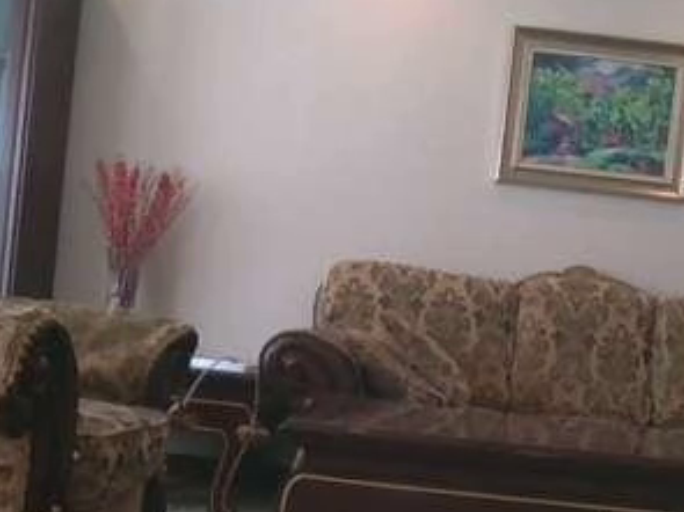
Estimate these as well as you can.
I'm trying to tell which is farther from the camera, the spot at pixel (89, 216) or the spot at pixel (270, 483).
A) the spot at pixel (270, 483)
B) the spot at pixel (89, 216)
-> B) the spot at pixel (89, 216)
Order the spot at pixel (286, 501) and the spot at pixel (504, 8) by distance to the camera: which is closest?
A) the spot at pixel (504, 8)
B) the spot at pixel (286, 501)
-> B) the spot at pixel (286, 501)
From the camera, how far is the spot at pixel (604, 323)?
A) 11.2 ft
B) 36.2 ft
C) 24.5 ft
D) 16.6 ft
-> A) 11.2 ft
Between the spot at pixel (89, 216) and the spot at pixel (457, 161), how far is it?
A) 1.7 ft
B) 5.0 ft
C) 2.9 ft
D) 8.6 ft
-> B) 5.0 ft
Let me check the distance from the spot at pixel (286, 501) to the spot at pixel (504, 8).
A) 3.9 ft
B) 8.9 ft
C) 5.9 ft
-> B) 8.9 ft
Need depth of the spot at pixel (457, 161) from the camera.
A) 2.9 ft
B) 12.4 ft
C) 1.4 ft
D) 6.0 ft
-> B) 12.4 ft
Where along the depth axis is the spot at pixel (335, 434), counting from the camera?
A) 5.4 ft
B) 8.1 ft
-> A) 5.4 ft
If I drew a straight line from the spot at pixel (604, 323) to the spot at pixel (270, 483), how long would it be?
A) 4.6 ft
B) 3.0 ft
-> A) 4.6 ft
